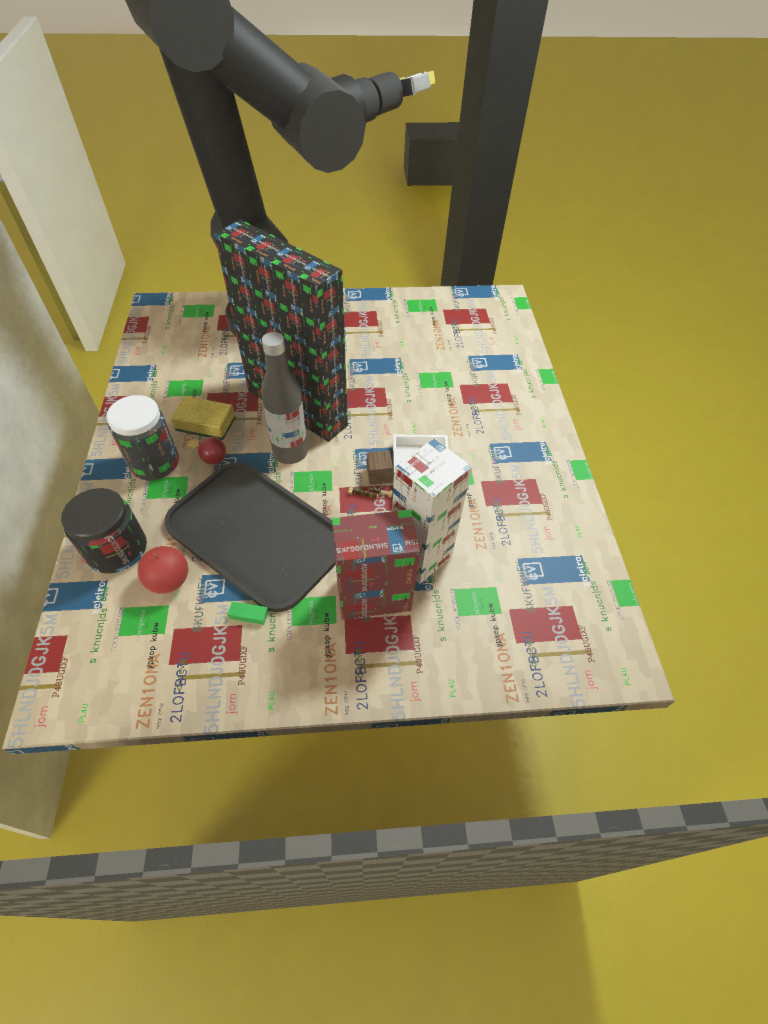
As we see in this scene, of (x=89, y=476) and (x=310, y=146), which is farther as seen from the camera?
(x=89, y=476)

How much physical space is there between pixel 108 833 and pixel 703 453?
6.249ft

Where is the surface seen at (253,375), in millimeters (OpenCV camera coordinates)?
(-229, -240, 1026)

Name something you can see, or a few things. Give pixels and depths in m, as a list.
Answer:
- bottle (282, 403): 0.866 m
- box (293, 310): 0.830 m

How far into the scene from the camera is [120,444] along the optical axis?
34.66 inches

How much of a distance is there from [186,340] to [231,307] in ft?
0.894

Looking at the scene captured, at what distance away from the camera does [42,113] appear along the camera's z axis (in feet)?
5.711

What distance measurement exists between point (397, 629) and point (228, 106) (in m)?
0.796

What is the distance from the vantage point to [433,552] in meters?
0.805

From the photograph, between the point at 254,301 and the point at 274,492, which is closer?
the point at 254,301

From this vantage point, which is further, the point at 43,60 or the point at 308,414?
the point at 43,60

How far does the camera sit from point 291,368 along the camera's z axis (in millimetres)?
932

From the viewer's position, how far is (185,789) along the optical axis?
1.246 m

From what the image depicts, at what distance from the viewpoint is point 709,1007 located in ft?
3.471

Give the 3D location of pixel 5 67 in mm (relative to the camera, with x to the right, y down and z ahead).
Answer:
(-1005, -1181, 1551)

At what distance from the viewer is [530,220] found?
266.5 centimetres

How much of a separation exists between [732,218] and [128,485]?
9.881ft

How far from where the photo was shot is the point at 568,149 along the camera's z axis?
3.104m
